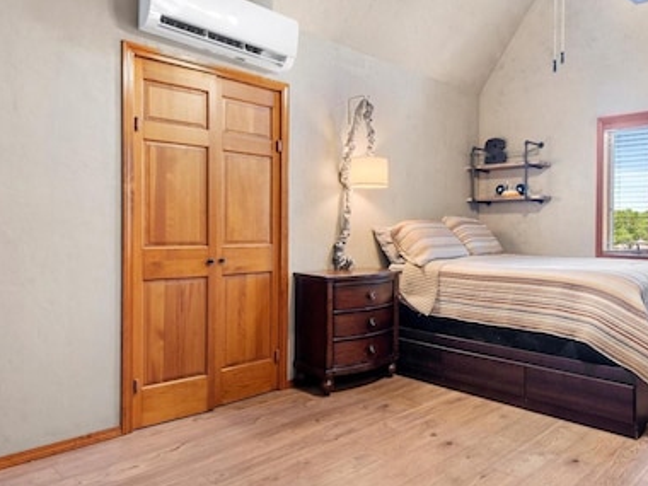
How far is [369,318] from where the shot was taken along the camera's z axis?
11.8 feet

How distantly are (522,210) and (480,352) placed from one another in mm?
1963

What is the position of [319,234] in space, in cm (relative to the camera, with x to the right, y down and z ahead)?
(-1, -7, 392)

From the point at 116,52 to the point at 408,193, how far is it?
8.21 feet

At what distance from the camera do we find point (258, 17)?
3.21 meters

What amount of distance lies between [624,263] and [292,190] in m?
2.41

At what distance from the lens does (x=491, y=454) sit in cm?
248

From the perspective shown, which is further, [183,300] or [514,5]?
[514,5]

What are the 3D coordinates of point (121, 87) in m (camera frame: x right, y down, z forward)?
(-1.05, -0.83, 2.95)

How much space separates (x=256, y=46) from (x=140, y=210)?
3.98ft

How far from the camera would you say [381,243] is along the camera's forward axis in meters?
4.22

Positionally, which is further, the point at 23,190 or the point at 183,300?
the point at 183,300

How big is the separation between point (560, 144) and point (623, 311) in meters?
2.30

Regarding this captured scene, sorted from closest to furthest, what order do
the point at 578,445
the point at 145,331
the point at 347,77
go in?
the point at 578,445 < the point at 145,331 < the point at 347,77

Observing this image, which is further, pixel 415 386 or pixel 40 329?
pixel 415 386

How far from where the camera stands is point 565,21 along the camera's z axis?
435 centimetres

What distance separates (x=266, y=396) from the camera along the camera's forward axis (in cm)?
354

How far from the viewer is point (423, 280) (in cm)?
373

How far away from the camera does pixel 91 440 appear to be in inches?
115

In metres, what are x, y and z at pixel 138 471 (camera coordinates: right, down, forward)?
(-0.82, 1.04, 2.57)

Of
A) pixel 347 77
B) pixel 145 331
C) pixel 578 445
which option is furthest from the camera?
pixel 347 77

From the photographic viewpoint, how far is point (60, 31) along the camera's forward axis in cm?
276

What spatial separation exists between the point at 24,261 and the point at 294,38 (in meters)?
1.99
